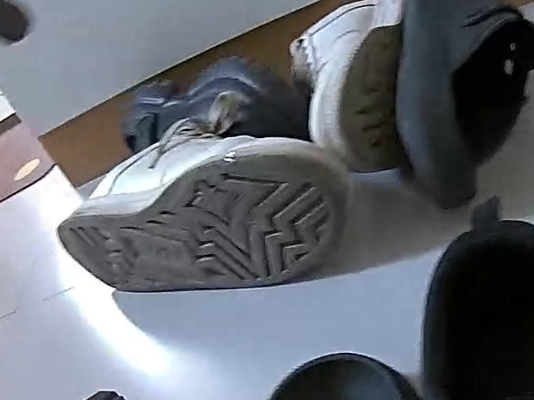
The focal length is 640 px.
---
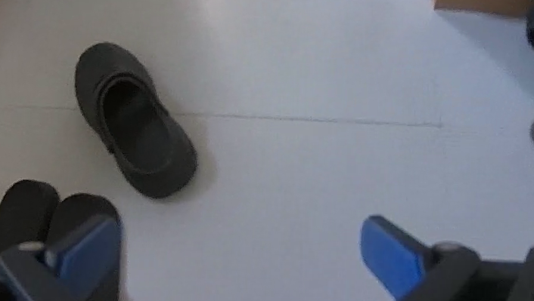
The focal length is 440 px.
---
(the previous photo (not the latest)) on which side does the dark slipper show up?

right

